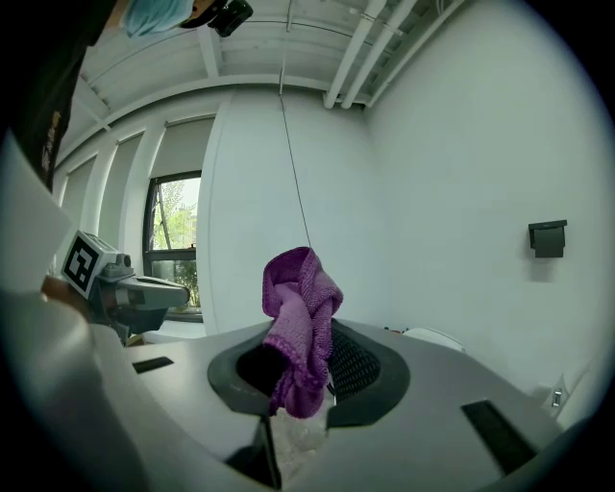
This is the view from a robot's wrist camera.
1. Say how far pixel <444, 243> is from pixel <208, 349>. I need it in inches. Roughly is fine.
43
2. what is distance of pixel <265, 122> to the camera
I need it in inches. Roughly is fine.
40
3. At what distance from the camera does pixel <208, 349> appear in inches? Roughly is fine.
2
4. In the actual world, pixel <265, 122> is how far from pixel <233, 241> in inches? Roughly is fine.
42
